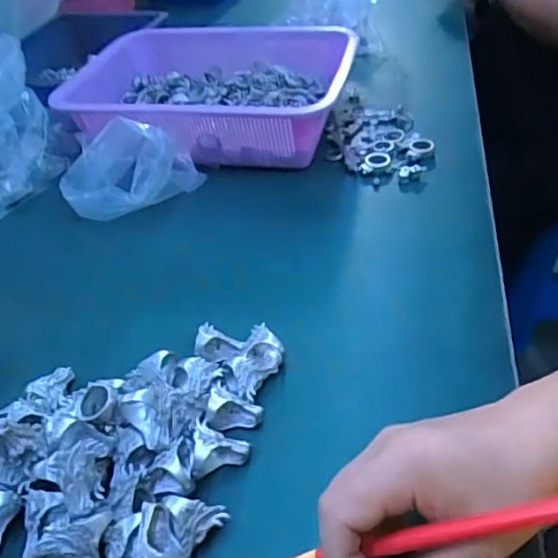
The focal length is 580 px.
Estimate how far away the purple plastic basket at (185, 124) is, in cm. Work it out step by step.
Edges: (49, 97), (337, 97)
Physical size: about 32.0 cm
Size in the image = 337 - 49 = 288 px
Distance = focal length * physical size / size in the image = 580 * 32.0 / 288 = 64.4 cm
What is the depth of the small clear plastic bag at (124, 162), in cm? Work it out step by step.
Edges: (165, 133), (81, 217)
Physical size: about 11.7 cm
Size in the image = sqrt((165 - 81)^2 + (217 - 133)^2) = 119 px
Distance = focal length * physical size / size in the image = 580 * 11.7 / 119 = 57.0 cm
